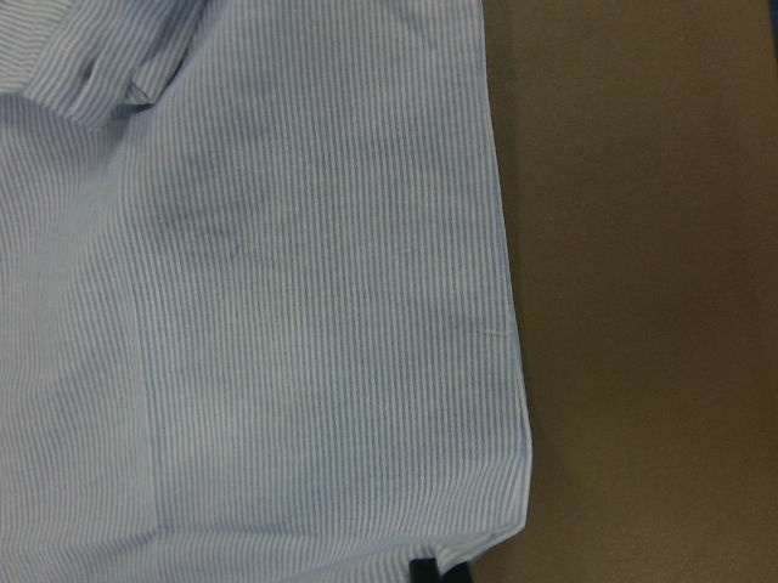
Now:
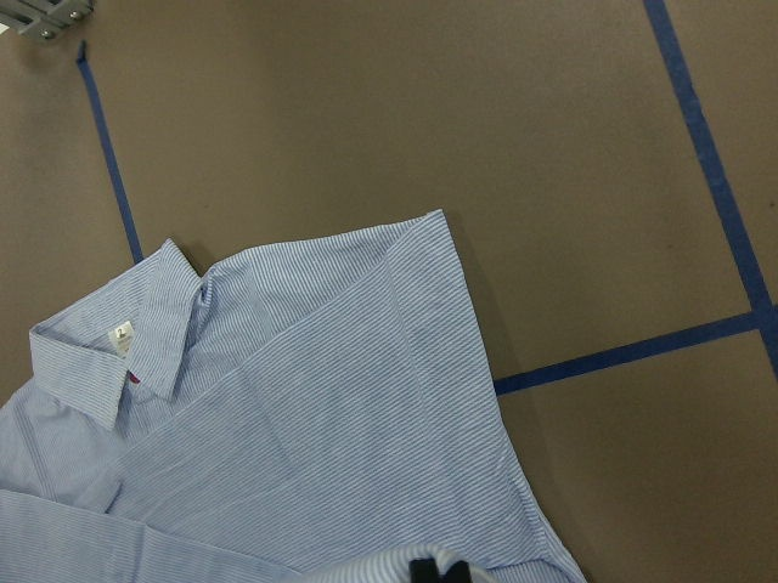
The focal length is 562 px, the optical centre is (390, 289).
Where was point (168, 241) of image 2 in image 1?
out of view
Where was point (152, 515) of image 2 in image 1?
out of view
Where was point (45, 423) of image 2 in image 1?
out of view
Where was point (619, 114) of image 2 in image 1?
out of view
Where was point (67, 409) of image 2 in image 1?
out of view
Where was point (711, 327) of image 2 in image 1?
out of view
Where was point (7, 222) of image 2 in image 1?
out of view
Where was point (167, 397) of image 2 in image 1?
out of view
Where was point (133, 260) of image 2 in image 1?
out of view
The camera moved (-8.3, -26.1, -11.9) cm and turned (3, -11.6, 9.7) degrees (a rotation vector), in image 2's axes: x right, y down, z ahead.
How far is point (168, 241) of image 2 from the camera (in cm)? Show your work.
Same point in image 1: out of view, so can't triangulate
Estimated depth ≈ 42.9 cm
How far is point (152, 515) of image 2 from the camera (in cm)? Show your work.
Same point in image 1: out of view, so can't triangulate
Estimated depth ≈ 44.3 cm
